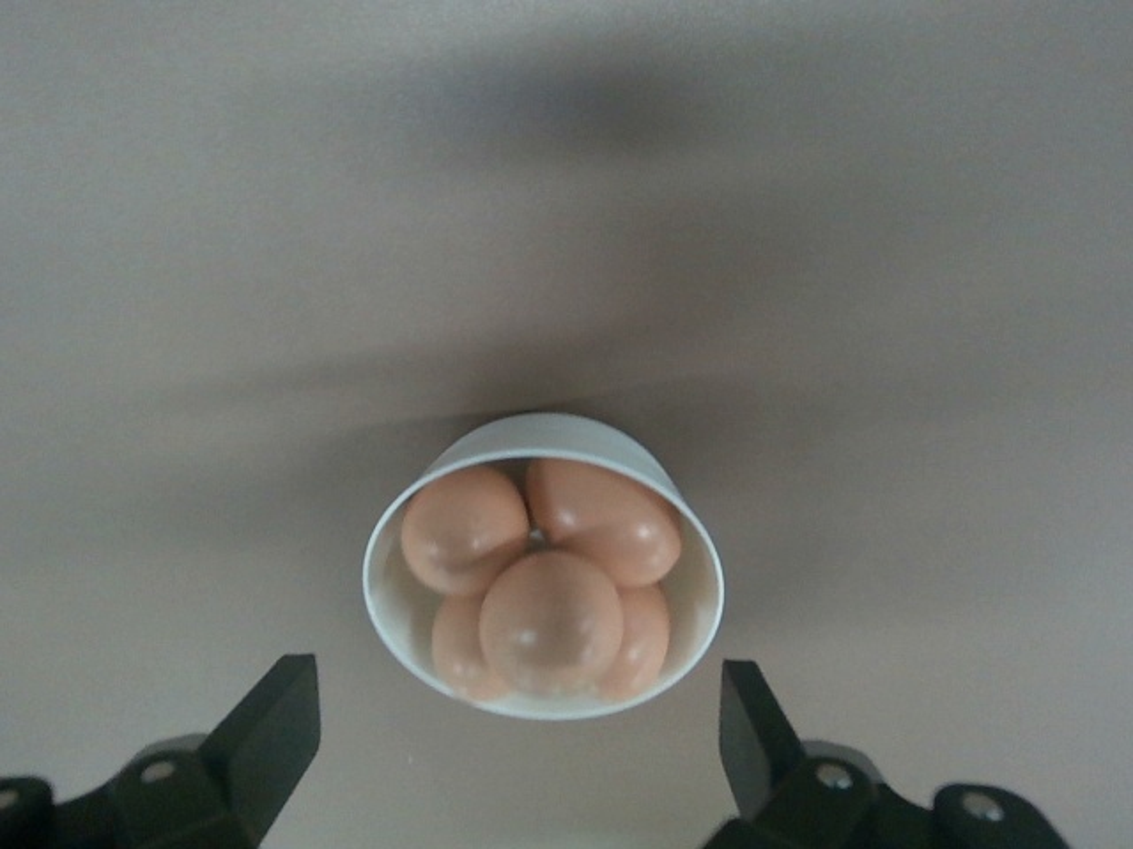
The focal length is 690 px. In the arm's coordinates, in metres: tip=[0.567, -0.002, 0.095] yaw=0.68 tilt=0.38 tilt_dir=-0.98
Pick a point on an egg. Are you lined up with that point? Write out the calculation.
Egg: pixel (592, 512)
Going straight down, the gripper lands at: (542, 521)
Error right in the picture ≈ 0.016 m
Error up in the picture ≈ 0.004 m
Picture right, in the arm's axes = (cos(yaw), sin(yaw)) = (cos(0.68), sin(0.68)) = (0.778, 0.629)
Picture up, in the arm's axes = (-sin(yaw), cos(yaw)) = (-0.629, 0.778)
Move = error right × picture right + error up × picture up = 0.016 × (0.778, 0.629) + 0.004 × (-0.629, 0.778) = (0.010, 0.013) m
Goal = tip + move = (0.567, -0.002) + (0.010, 0.013) = (0.577, 0.011) m
Length of the move = √(0.010² + 0.013²) = 0.016 m
Lined up (within 0.02 m)? 0.016 < 0.02, so yes
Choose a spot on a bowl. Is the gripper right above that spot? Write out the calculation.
Bowl: pixel (528, 432)
Going straight down, the gripper lands at: (542, 521)
Error right in the picture ≈ -0.005 m
Error up in the picture ≈ 0.022 m
Picture right, in the arm's axes = (cos(yaw), sin(yaw)) = (cos(0.68), sin(0.68)) = (0.778, 0.629)
Picture up, in the arm's axes = (-sin(yaw), cos(yaw)) = (-0.629, 0.778)
Move = error right × picture right + error up × picture up = -0.005 × (0.778, 0.629) + 0.022 × (-0.629, 0.778) = (-0.018, 0.014) m
Goal = tip + move = (0.567, -0.002) + (-0.018, 0.014) = (0.549, 0.012) m
Length of the move = √((-0.018)² + 0.014²) = 0.023 m
Lined up (within 0.02 m)? 0.023 ≥ 0.02, so no
